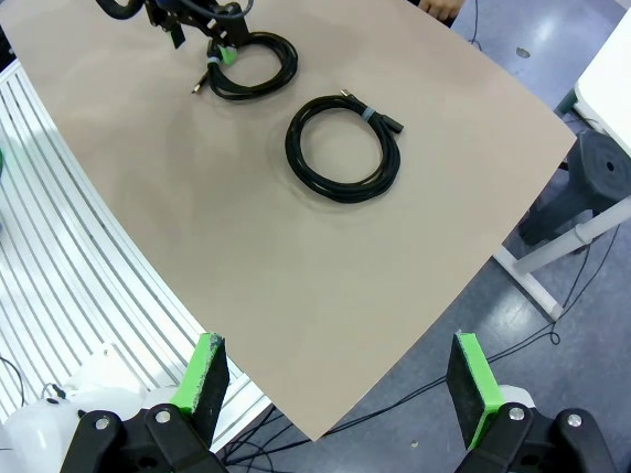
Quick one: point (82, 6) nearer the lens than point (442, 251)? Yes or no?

no

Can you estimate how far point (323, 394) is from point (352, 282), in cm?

13.2 centimeters

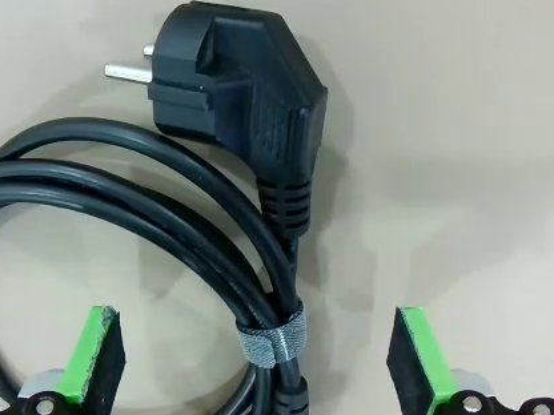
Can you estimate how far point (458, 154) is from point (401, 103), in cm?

2.5 centimeters

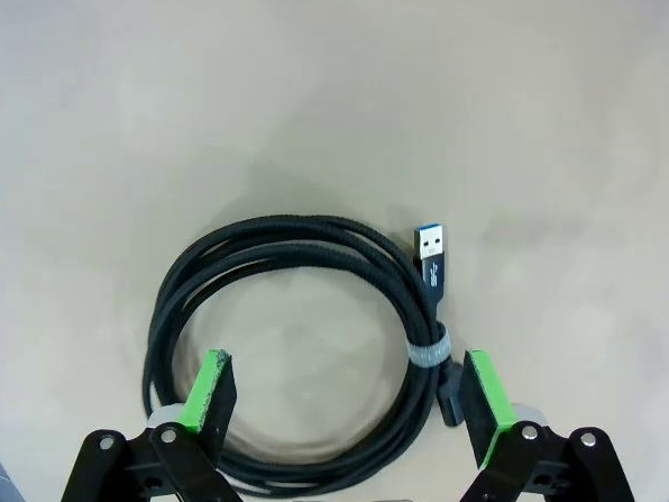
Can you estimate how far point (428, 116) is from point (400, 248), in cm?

5.8 centimeters

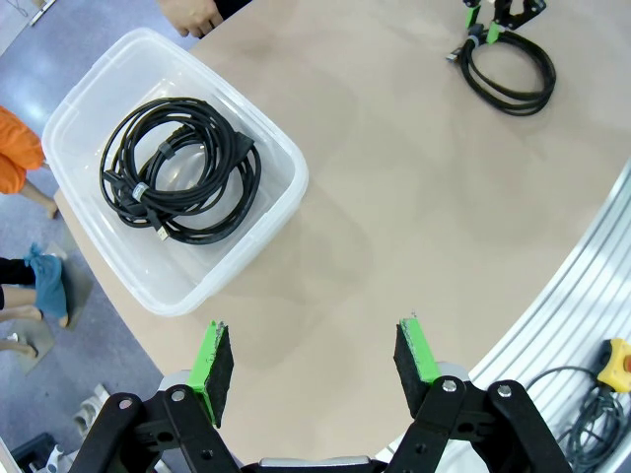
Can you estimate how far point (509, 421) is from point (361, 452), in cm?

36.0 centimeters

